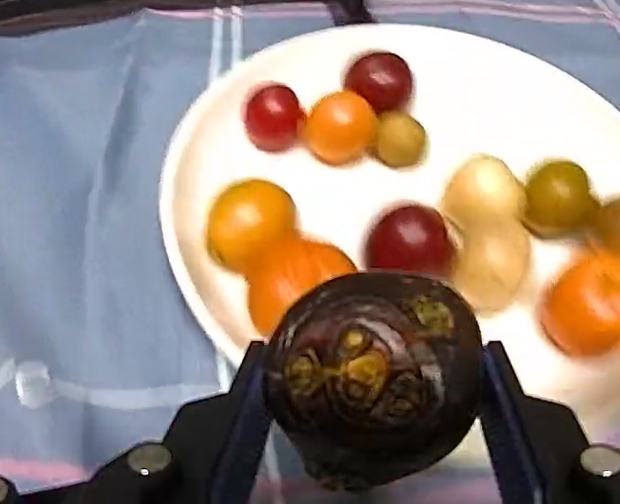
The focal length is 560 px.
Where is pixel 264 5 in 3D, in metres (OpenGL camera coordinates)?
(-0.037, 0.179, -0.383)

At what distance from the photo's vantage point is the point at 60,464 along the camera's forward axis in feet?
0.611

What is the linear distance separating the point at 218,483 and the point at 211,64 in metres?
0.305

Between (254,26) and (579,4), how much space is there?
0.862ft

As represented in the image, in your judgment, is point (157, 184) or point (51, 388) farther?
point (157, 184)

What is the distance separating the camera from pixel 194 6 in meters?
0.377

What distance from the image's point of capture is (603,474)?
7.0cm

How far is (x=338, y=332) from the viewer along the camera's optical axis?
10.6cm

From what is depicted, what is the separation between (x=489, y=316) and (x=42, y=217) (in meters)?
0.216

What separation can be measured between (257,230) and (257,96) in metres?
0.086

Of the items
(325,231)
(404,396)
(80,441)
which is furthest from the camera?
(325,231)

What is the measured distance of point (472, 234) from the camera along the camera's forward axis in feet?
0.716

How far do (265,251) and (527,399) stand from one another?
0.136 meters

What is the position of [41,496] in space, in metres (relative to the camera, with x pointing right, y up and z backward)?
(-0.045, -0.041, -0.080)

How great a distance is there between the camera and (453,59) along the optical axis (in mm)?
314

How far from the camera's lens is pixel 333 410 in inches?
4.06

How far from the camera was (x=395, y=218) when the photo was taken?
22.0 cm

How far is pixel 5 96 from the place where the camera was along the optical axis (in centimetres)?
30.7

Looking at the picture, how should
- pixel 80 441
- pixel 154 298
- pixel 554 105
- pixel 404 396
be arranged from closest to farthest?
pixel 404 396 < pixel 80 441 < pixel 154 298 < pixel 554 105

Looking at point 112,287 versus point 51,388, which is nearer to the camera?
point 51,388

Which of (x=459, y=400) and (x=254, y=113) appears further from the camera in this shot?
(x=254, y=113)

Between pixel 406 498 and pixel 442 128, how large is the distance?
0.199 meters

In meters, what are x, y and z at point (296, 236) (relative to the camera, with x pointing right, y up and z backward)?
(-0.005, 0.006, -0.217)
